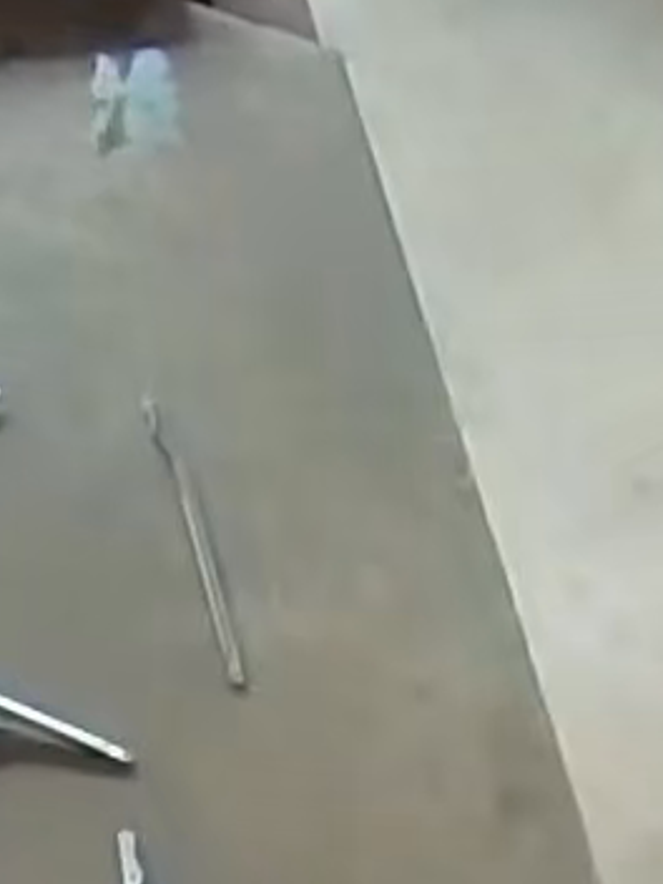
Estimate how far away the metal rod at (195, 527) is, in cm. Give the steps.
Edge pixels: (152, 400), (245, 691)
Physical size ≈ 9.3 cm
Apparent size = √((245 - 152)² + (691 - 400)²) = 305 px
Focal length ≈ 1790 px
Distance = focal length · physical size / apparent size = 1790 · 9.3 / 305 = 54.6 cm
